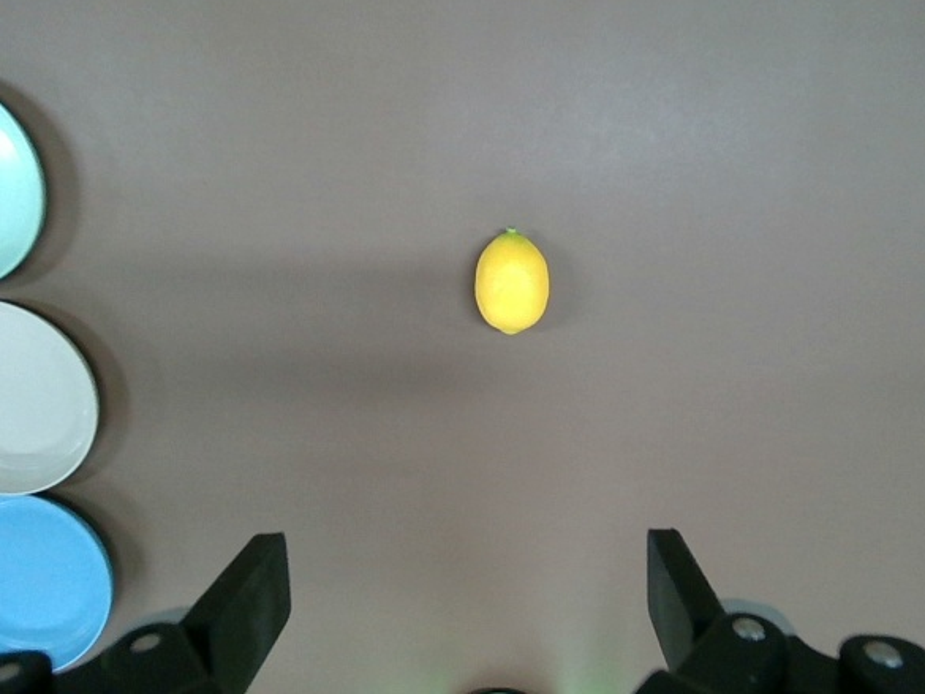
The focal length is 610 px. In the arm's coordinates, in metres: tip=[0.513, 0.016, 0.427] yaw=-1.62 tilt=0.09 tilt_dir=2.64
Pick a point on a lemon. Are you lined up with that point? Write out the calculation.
Lemon: pixel (511, 275)
Going straight down, the gripper lands at: (508, 308)
Gap right in the image ≈ 0.004 m
Gap up in the image ≈ 0.027 m
Image right, in the arm's axes = (cos(yaw), sin(yaw)) = (cos(-1.62), sin(-1.62)) = (-0.049, -0.999)
Image up, in the arm's axes = (-sin(yaw), cos(yaw)) = (0.999, -0.049)
Move = gap right × image right + gap up × image up = 0.004 × (-0.049, -0.999) + 0.027 × (0.999, -0.049) = (0.027, -0.005) m
Goal = tip + move = (0.513, 0.016) + (0.027, -0.005) = (0.540, 0.011) m
Length of the move = √(0.027² + (-0.005)²) = 0.027 m
Lined up (within 0.02 m)? 0.027 ≥ 0.02, so no
